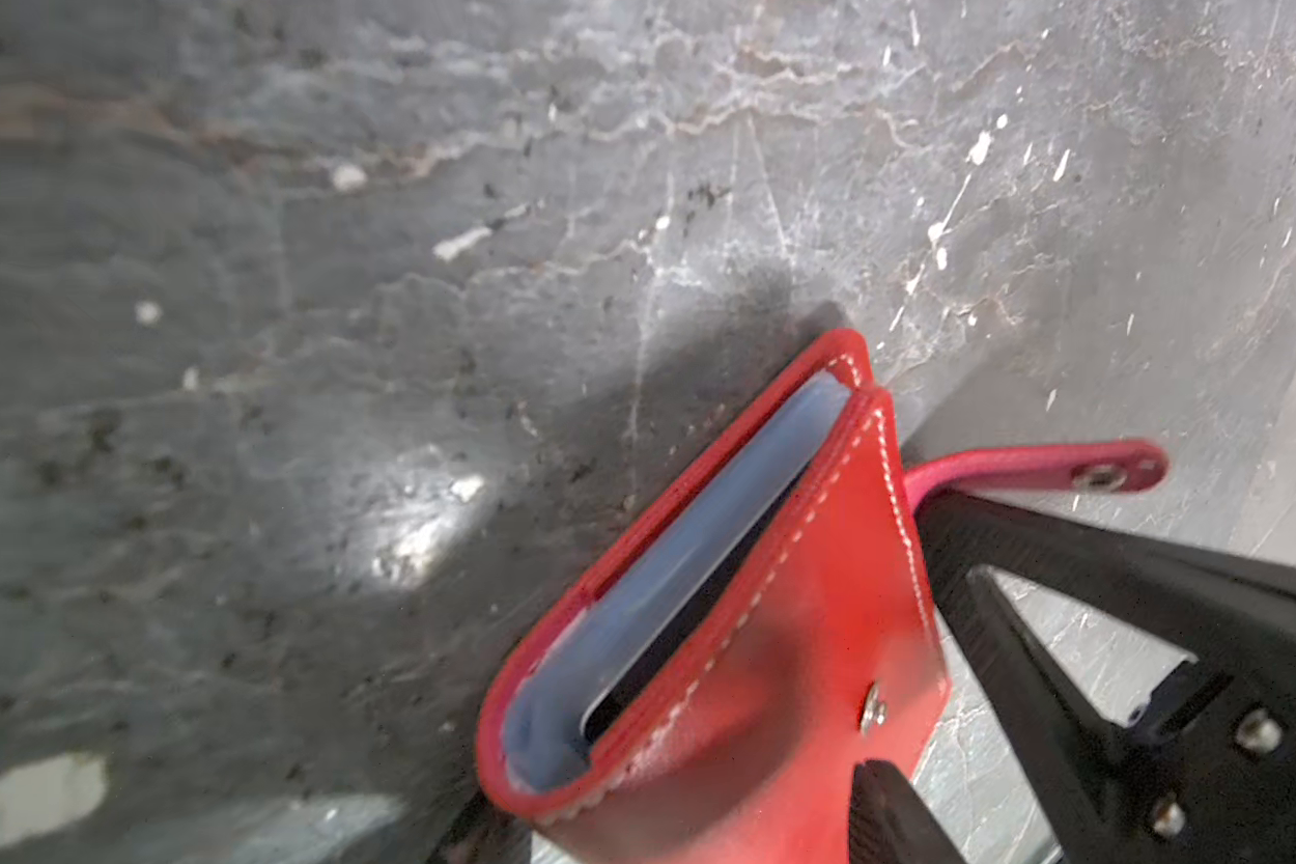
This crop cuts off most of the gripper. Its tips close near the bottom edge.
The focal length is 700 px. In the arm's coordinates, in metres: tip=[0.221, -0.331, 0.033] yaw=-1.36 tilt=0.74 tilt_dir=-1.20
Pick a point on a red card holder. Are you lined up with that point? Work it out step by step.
Red card holder: at (803, 684)
Going straight down, the gripper lands at: (688, 824)
Offset right in the image ≈ 0.020 m
Offset up in the image ≈ 0.012 m
Image right, in the arm's axes = (cos(yaw), sin(yaw)) = (cos(-1.36), sin(-1.36)) = (0.209, -0.978)
Image up, in the arm's axes = (-sin(yaw), cos(yaw)) = (0.978, 0.209)
Move = offset right * image right + offset up * image up = 0.020 * (0.209, -0.978) + 0.012 * (0.978, 0.209) = (0.016, -0.017) m
New position = tip + move = (0.221, -0.331) + (0.016, -0.017) = (0.237, -0.348) m
Length of the move = sqrt(0.016^2 + (-0.017)^2) = 0.023 m
Lined up (within 0.02 m)? 0.023 >= 0.02, so no
